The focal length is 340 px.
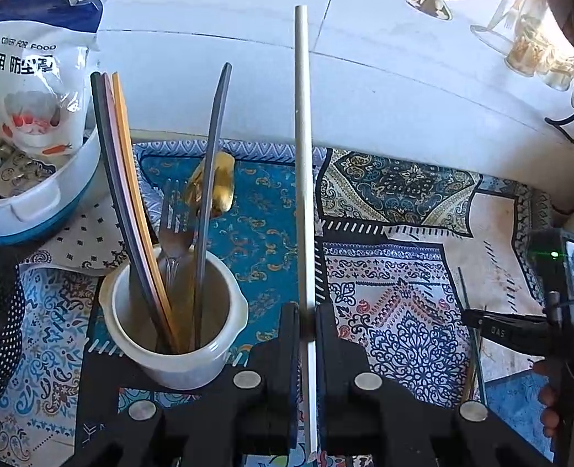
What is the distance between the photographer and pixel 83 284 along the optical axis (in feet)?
0.943

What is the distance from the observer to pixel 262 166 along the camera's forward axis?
41.0cm

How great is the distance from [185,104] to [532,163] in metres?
0.509

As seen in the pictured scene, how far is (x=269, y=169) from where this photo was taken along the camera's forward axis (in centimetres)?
41.6

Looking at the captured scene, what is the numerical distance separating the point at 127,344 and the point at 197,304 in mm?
61

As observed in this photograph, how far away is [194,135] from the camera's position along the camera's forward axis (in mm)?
388

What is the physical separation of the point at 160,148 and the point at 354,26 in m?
0.248

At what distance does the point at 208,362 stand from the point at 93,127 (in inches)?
9.42

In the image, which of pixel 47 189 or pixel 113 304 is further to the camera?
pixel 47 189

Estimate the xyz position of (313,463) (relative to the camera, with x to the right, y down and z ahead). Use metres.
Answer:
(0.019, 0.192, 0.236)

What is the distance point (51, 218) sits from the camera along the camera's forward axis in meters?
0.256

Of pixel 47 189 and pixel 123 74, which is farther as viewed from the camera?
pixel 123 74

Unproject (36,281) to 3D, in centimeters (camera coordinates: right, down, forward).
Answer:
(-24.5, 4.7, 26.2)

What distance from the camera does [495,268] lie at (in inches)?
16.56

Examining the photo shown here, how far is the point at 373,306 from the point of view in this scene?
1.133ft

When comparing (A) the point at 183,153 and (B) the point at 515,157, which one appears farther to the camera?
(B) the point at 515,157

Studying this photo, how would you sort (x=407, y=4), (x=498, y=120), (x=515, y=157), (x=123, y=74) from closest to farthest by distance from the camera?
(x=407, y=4) → (x=123, y=74) → (x=498, y=120) → (x=515, y=157)

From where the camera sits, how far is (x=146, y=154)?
1.202 ft

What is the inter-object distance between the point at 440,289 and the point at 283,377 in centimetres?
35.4

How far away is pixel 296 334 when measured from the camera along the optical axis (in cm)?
10.2

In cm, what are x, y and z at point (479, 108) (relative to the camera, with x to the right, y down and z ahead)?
(24.1, -15.8, 35.8)

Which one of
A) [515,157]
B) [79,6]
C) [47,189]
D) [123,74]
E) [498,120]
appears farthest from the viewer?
[515,157]

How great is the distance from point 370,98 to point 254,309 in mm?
261
